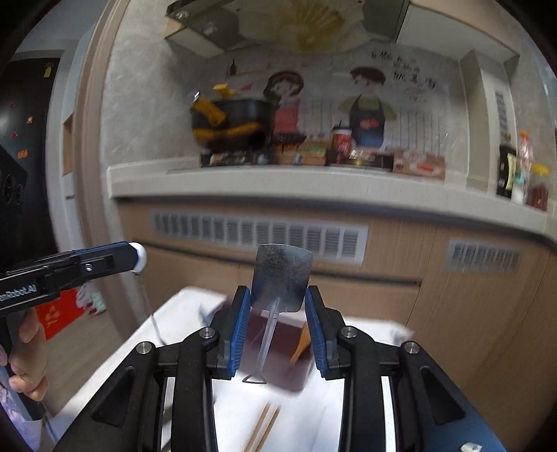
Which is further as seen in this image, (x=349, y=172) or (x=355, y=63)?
(x=355, y=63)

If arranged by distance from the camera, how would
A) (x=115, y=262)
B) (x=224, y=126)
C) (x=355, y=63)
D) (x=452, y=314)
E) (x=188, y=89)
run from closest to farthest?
(x=115, y=262) < (x=452, y=314) < (x=224, y=126) < (x=355, y=63) < (x=188, y=89)

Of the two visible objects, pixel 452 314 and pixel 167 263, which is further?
pixel 167 263

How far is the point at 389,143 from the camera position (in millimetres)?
791

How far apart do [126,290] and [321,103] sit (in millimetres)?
1151

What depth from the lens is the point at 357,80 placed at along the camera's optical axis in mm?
730

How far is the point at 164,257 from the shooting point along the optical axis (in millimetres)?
603

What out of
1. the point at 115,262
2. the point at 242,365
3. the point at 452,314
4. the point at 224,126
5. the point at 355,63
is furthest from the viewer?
the point at 355,63

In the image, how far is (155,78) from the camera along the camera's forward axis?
0.62m

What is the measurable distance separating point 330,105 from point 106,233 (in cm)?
104.8

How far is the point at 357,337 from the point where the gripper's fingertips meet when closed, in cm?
6.5

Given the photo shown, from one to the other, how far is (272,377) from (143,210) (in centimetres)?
58.5

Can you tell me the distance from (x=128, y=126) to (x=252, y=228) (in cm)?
65.2

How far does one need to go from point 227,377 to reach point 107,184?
0.79 meters

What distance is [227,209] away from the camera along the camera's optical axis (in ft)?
1.58

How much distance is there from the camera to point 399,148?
78.3 cm

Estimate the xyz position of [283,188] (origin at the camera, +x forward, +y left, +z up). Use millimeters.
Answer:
(401, -12, 89)

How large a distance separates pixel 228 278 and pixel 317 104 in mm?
823

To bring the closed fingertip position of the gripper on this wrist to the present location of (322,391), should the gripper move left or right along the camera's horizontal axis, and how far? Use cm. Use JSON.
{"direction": "right", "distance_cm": 7.6}

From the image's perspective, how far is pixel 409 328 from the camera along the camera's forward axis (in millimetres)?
432

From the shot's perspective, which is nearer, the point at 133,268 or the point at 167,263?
the point at 133,268

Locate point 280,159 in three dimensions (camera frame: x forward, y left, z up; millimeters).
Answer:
(970, -16, 361)

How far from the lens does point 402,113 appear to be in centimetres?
72.0

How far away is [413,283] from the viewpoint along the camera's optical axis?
404 millimetres

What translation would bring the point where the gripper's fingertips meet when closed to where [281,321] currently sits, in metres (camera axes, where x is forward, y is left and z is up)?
(0.204, -0.005, -0.104)

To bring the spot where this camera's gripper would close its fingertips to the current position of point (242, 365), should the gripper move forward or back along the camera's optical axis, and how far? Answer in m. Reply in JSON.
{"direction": "forward", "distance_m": 0.175}

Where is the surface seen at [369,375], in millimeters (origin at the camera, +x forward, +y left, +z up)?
(52, -28, -43)
